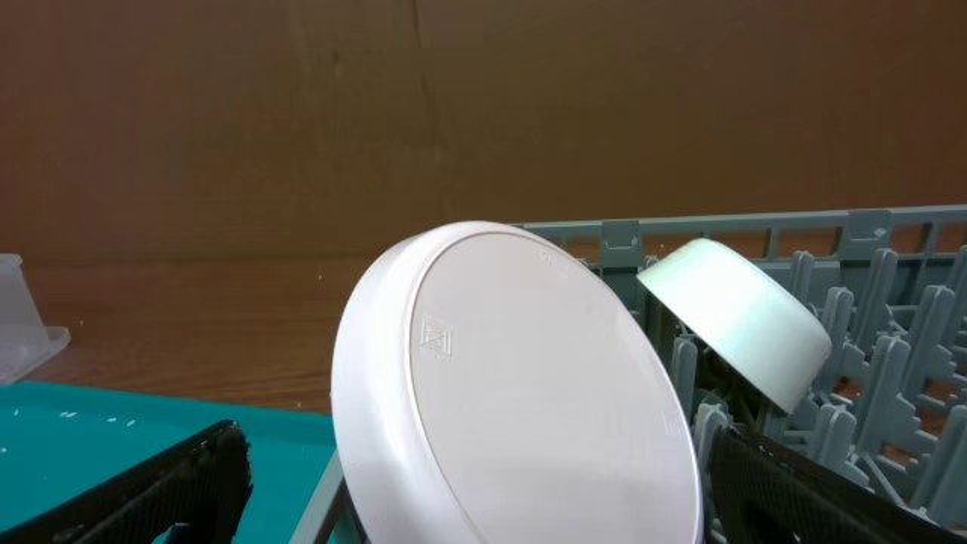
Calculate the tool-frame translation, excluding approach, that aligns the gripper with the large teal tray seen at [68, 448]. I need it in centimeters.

Left: 31.5 cm, then down: 20.7 cm.

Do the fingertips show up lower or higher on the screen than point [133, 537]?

Higher.

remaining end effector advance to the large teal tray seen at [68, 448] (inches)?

8.1 in.

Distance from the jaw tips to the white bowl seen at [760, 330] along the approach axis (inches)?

5.8 in.

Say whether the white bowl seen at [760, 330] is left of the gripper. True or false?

False.

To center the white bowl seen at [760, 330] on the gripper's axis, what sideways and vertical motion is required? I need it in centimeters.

Right: 14.6 cm, then down: 6.3 cm.

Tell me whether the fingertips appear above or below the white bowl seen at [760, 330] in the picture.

Below.

